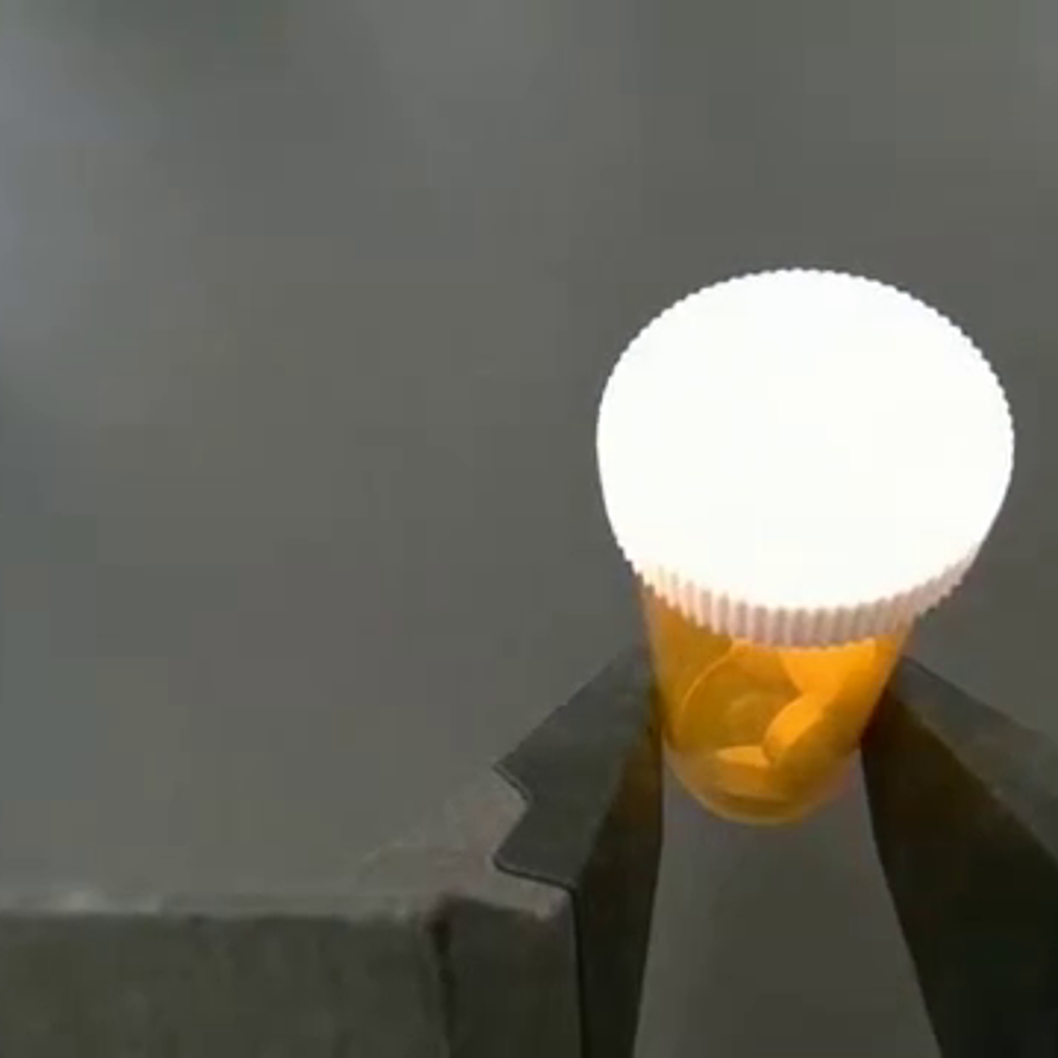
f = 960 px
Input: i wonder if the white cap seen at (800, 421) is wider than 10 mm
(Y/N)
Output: Y
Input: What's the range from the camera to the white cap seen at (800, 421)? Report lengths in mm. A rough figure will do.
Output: Roughly 66 mm
